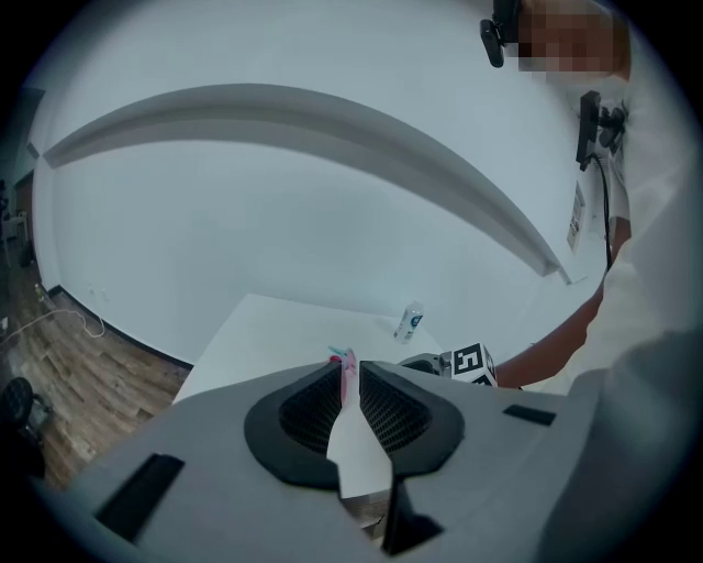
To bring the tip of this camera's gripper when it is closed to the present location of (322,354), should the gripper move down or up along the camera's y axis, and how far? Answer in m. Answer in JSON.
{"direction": "down", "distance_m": 0.154}

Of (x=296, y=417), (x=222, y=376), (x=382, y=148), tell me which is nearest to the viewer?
(x=296, y=417)

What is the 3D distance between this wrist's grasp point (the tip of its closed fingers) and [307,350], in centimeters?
38.9

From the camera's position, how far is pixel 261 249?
0.608 metres

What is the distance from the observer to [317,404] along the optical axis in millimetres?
81

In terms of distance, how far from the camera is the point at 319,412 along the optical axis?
8.1 centimetres

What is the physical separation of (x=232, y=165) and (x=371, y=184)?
1.806 feet

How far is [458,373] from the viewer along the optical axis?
22.3 centimetres

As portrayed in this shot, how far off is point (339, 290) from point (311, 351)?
0.329m

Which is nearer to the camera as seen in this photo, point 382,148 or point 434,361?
point 434,361

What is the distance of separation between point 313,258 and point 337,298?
0.682ft

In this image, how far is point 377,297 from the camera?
0.772 meters

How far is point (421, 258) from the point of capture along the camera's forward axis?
0.738 m

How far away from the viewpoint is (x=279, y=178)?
528 millimetres

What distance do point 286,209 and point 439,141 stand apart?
1.973 feet

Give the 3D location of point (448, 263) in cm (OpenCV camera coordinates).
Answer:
(48.5, -9.4, 77.3)

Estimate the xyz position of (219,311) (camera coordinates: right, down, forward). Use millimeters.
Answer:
(-645, 144, 667)

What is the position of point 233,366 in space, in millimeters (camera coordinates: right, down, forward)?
(-279, 198, 313)

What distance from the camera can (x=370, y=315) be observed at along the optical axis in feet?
2.464

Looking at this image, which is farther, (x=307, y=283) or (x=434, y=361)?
(x=307, y=283)

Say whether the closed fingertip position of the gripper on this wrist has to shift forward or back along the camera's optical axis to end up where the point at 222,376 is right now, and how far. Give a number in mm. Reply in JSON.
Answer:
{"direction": "forward", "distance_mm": 169}

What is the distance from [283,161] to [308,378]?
27.38 inches

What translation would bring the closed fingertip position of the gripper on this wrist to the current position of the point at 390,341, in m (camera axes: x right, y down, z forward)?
(0.133, 0.171, 0.487)

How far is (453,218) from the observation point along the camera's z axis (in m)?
0.691

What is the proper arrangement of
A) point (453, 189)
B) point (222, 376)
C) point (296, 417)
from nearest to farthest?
point (296, 417) → point (222, 376) → point (453, 189)

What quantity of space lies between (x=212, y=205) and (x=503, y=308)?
6.061 ft

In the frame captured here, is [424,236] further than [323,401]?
Yes
